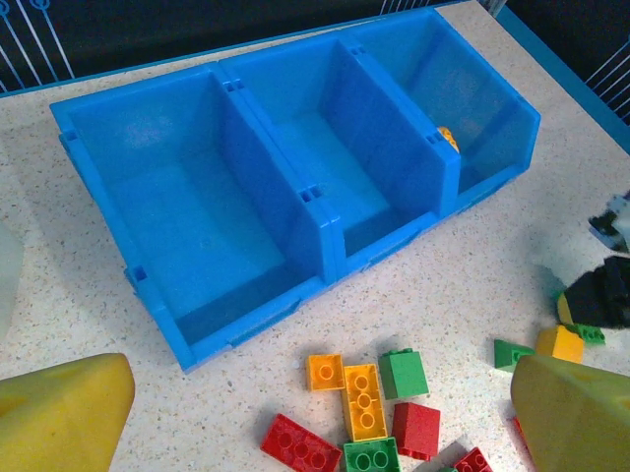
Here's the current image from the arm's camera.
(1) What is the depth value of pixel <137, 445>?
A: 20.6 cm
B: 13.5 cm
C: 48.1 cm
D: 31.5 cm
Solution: D
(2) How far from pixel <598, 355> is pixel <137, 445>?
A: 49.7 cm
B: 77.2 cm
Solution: A
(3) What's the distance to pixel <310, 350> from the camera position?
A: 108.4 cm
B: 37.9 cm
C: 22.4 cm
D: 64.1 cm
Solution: B
